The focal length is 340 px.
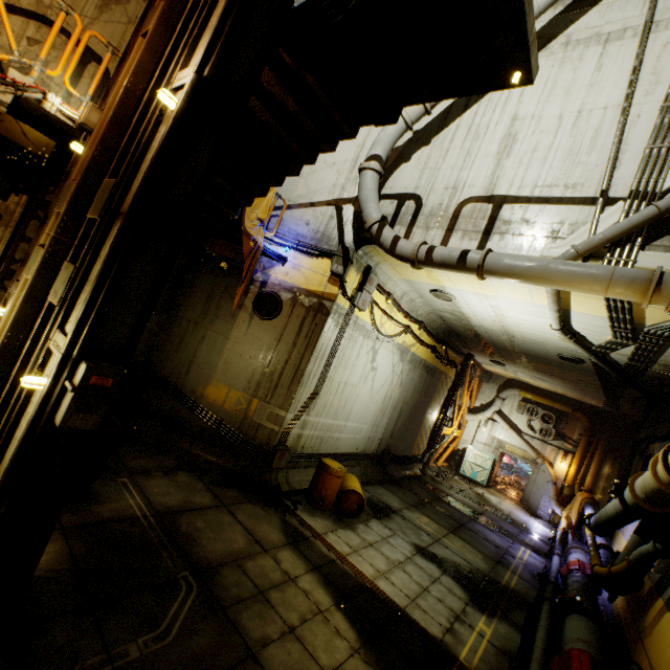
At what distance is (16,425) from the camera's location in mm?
3412

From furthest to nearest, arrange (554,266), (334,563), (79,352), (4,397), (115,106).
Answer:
(334,563) > (554,266) > (115,106) > (4,397) > (79,352)

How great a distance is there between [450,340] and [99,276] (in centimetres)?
1553

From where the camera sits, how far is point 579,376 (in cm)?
1407

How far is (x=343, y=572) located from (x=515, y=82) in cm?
869

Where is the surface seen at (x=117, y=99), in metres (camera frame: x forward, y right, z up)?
(4.79, -3.11, 3.36)

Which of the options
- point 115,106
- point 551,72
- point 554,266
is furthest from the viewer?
point 551,72

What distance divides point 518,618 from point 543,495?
561 inches

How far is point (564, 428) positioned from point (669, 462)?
18915 millimetres

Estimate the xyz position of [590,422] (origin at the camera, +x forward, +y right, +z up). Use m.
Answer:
(18.98, 14.51, -4.95)

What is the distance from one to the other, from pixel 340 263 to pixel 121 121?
5378 mm

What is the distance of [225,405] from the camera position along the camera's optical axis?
9.16m

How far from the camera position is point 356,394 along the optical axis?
11430 mm

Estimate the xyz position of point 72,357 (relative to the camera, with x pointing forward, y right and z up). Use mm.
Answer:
(3150, -2466, -212)

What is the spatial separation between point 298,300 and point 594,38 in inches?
345

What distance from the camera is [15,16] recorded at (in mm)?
6004

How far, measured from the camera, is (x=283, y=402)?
9.12 metres

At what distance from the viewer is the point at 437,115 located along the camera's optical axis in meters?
8.99

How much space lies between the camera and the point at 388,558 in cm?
804

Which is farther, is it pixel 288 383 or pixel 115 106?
pixel 288 383

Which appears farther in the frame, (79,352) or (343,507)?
(343,507)

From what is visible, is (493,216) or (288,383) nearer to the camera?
(493,216)

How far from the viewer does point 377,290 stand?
1062 centimetres
